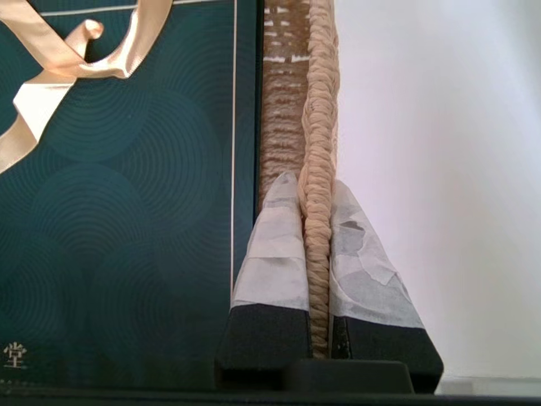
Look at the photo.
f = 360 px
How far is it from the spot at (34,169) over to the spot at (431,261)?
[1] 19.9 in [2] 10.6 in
2
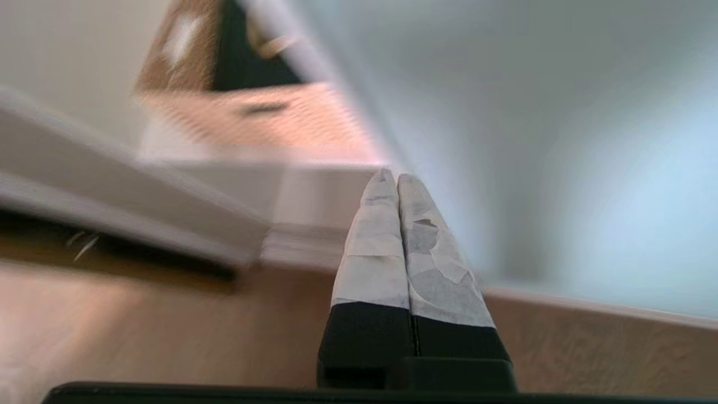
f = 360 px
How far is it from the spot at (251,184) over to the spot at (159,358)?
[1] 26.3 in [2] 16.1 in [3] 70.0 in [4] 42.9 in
1
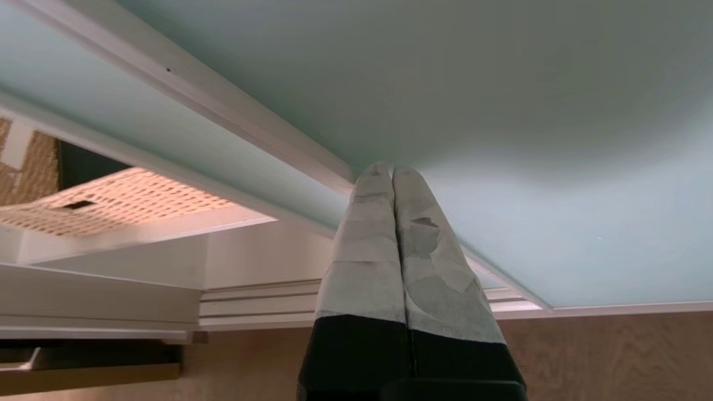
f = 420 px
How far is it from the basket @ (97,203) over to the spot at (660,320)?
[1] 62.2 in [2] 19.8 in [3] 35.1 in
3
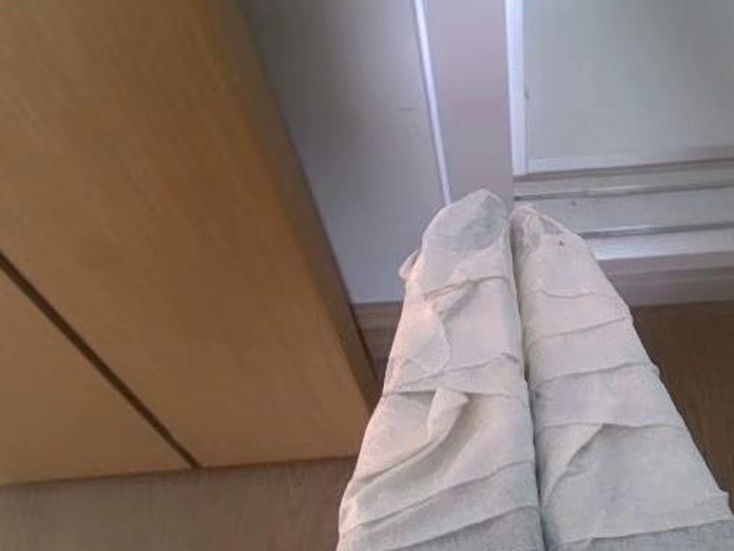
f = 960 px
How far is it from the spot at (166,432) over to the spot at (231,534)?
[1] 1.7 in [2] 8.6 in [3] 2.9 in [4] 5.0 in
4
